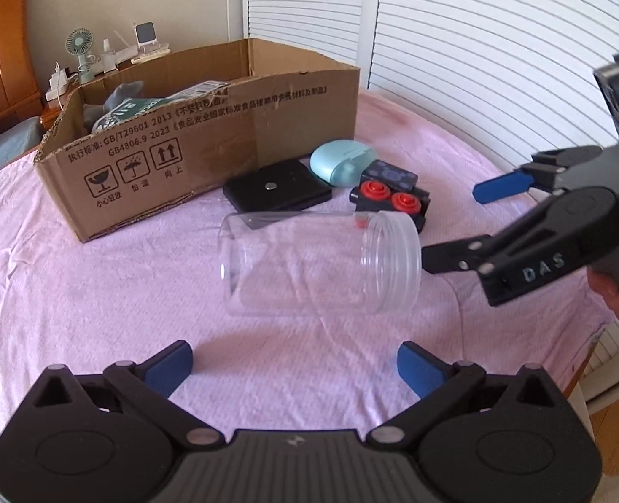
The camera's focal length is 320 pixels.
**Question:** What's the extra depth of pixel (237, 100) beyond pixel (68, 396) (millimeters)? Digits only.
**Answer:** 129

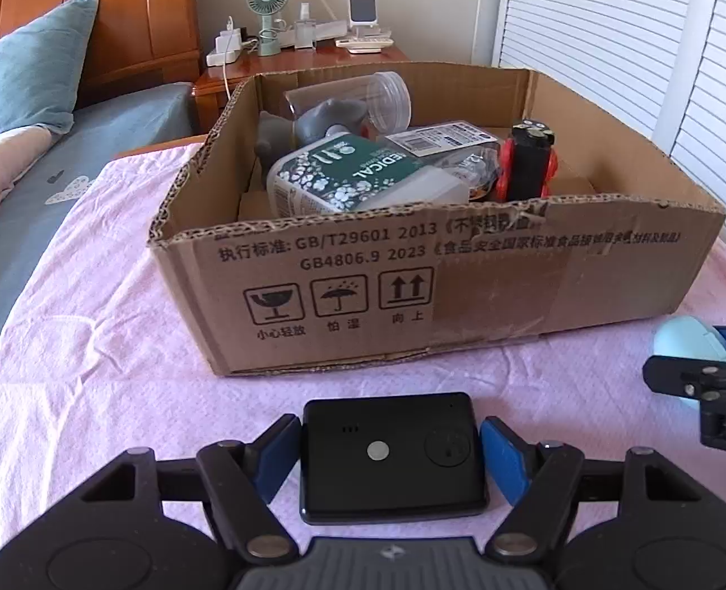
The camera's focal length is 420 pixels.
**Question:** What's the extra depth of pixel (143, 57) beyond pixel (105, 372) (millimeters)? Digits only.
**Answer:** 632

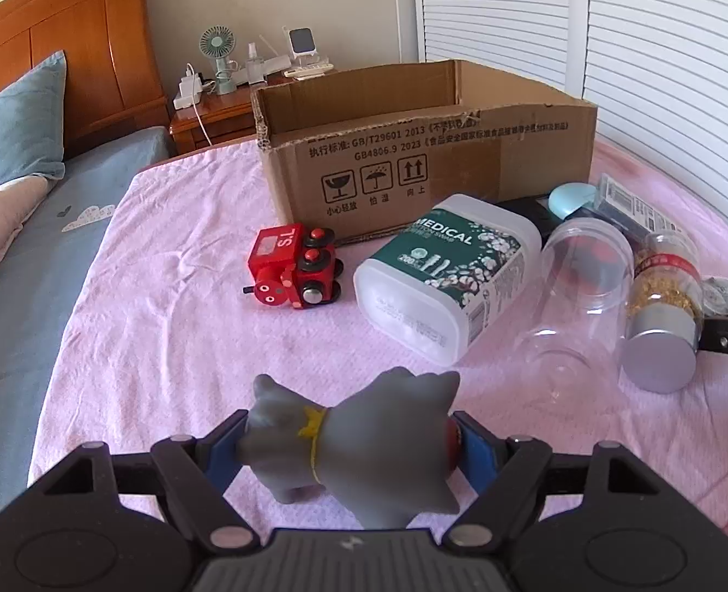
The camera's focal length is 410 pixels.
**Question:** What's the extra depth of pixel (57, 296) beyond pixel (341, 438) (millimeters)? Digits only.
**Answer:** 295

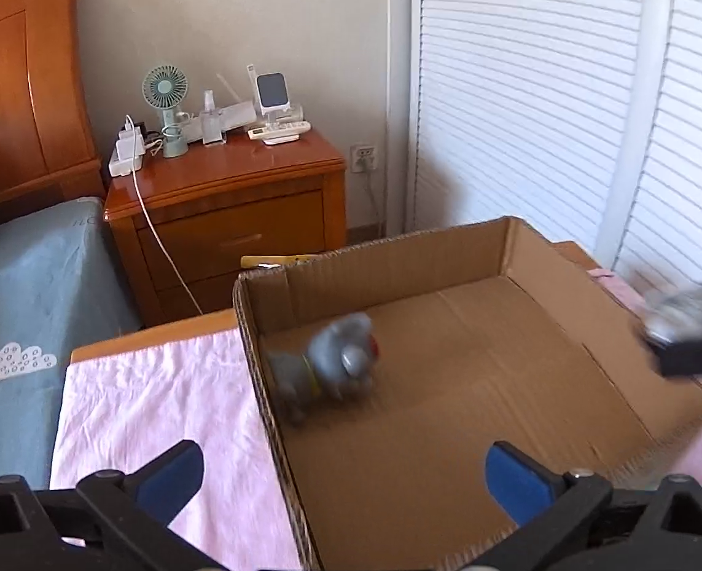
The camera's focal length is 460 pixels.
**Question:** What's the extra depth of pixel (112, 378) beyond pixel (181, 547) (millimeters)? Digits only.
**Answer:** 281

